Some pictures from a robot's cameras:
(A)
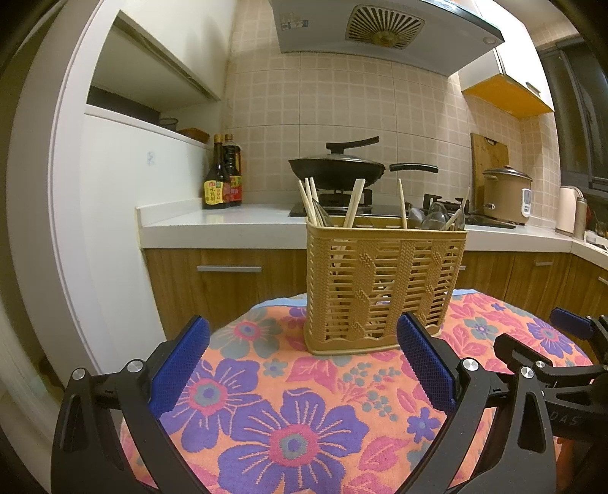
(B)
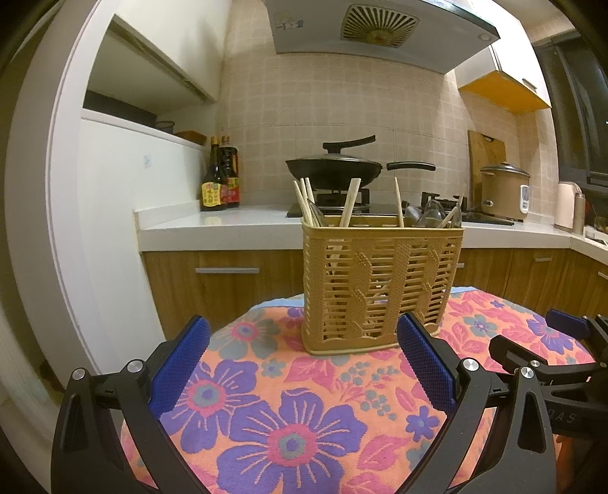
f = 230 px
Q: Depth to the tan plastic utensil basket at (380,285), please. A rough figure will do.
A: About 225 millimetres
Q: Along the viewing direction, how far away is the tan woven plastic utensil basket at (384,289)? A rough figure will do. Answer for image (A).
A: About 226 millimetres
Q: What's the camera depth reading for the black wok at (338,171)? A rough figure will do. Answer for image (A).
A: About 622 millimetres
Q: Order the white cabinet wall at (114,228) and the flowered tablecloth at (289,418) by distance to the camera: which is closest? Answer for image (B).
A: The flowered tablecloth
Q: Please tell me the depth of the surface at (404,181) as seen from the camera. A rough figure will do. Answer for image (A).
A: About 986 millimetres
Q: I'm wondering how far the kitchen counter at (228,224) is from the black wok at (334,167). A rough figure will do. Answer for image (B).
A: About 338 millimetres
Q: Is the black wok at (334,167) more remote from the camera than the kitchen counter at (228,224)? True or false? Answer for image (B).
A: True
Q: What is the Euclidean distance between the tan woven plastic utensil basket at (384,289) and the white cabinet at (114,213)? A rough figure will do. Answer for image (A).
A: About 497 millimetres
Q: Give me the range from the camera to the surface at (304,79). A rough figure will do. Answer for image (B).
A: About 860 millimetres
